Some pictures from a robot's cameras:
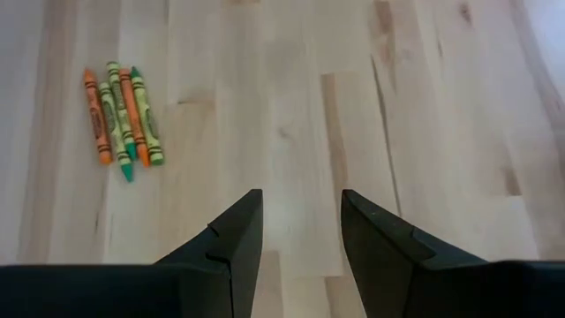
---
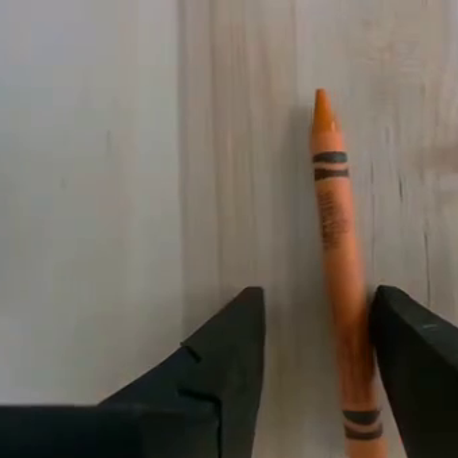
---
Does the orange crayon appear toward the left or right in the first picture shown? Left
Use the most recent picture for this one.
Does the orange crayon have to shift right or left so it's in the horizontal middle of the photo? Left
